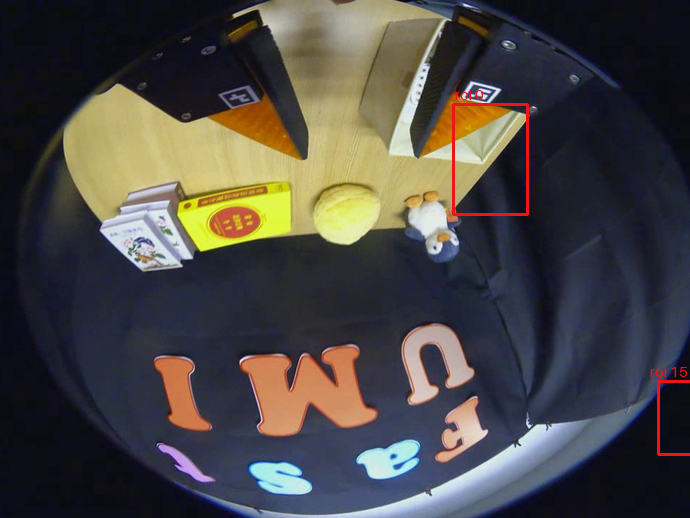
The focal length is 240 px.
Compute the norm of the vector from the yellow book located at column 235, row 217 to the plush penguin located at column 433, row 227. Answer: 520 mm
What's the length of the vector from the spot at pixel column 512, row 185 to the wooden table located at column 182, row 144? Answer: 1154 mm
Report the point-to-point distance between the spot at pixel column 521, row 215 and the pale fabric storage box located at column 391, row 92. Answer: 902 mm
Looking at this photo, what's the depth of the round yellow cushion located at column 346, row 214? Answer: 511 mm
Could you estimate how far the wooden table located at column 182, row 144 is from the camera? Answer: 321 mm
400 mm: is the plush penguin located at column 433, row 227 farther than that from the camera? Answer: yes
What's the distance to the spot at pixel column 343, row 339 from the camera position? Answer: 681 mm
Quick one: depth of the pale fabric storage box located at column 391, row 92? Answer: 215 mm
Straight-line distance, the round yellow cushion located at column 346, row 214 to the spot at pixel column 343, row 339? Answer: 426 mm
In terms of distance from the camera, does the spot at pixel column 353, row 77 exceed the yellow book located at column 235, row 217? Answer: no
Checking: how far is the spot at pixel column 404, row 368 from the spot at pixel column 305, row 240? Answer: 597 mm
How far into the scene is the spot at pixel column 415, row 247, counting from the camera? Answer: 933 mm
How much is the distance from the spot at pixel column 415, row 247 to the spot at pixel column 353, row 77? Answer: 772 mm
